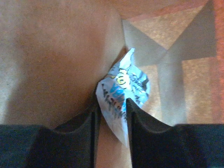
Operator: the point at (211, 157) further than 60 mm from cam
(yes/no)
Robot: no
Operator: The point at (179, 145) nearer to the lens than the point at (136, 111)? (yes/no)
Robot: yes
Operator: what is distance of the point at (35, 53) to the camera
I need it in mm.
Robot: 99 mm
